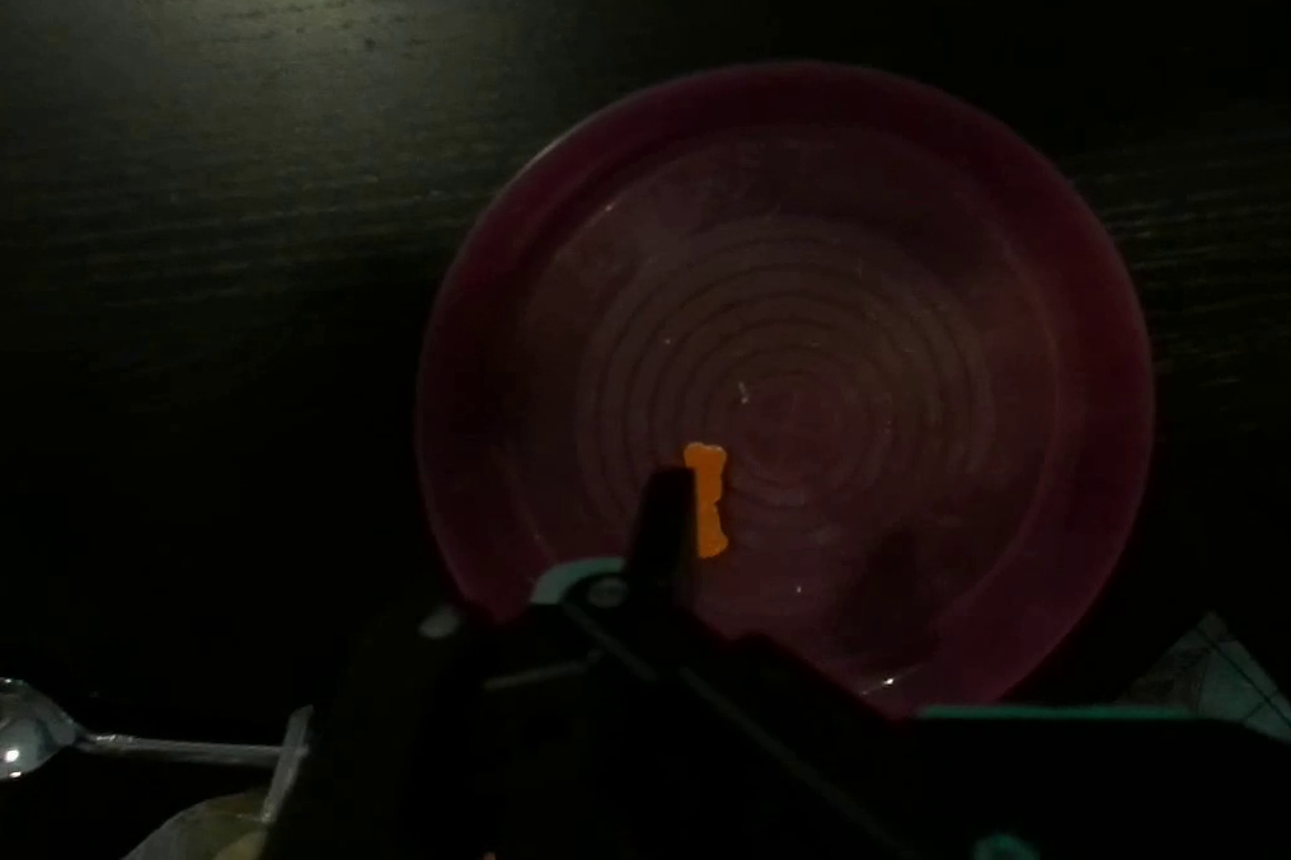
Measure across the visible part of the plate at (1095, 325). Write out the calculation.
Actual size ≈ 18.0 cm
Edge pixels: (442, 286), (1149, 454)
Size in the image = sqrt((1149 - 442)^2 + (454 - 286)^2) = 727 px
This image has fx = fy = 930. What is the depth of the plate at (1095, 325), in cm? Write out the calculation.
Distance = focal length * actual size / size in the image = 930 * 18.0 / 727 = 23.0 cm
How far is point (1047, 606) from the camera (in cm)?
25.2
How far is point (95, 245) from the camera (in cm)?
23.1
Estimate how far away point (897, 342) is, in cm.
24.7
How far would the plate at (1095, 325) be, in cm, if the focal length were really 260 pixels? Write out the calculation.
Distance = focal length * actual size / size in the image = 260 * 18.0 / 727 = 6.4 cm
